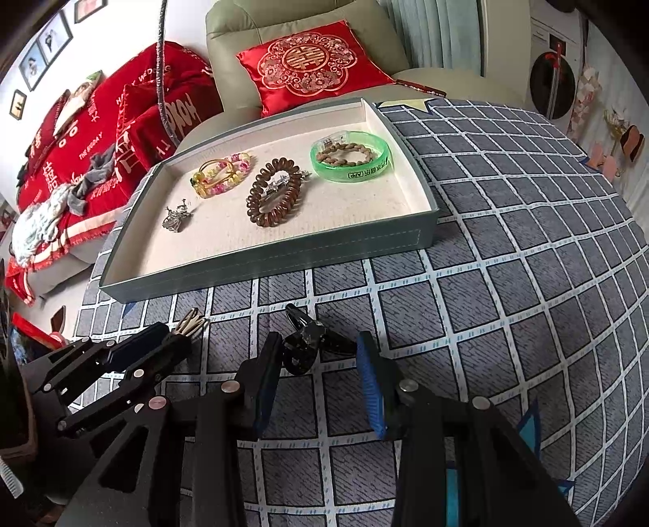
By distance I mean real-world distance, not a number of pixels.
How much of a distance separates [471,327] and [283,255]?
12.3cm

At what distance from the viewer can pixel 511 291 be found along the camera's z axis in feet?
0.419

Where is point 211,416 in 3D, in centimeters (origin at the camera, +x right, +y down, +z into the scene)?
(-3.1, 4.1, 6.0)

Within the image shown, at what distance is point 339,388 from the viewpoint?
12.6cm

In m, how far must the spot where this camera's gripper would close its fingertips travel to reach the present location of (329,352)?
0.007

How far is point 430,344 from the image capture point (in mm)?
127

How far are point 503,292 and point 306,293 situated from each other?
13.1 centimetres

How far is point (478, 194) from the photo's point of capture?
0.173 m

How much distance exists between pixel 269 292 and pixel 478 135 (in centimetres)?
29.4

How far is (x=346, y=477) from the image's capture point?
0.099m

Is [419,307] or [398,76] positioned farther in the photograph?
[398,76]

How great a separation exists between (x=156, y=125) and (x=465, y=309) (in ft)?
3.063

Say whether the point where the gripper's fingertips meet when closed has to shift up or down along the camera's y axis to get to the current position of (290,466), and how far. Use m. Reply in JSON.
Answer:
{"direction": "down", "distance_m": 0.067}

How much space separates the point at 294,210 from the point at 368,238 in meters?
0.079

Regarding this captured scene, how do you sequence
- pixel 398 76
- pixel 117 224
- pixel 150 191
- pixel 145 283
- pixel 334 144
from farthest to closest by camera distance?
pixel 398 76
pixel 117 224
pixel 150 191
pixel 334 144
pixel 145 283

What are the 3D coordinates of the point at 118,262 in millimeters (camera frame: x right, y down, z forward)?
(-209, -15, 201)

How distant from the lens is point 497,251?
0.144 m

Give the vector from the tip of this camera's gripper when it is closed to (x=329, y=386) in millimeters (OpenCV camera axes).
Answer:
(5, 24, -1)

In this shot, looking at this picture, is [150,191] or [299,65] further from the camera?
[299,65]

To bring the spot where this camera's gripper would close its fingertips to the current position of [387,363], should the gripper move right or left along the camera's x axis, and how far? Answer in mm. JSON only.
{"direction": "right", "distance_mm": 26}

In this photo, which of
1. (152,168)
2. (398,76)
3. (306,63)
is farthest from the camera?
(398,76)

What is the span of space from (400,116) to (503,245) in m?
0.224

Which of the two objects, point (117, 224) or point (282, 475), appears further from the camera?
point (117, 224)

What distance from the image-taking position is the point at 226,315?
166 millimetres

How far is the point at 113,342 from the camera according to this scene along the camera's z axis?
126mm

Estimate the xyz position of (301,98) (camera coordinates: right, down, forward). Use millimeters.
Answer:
(-46, -507, 577)

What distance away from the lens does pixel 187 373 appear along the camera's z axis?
149 millimetres
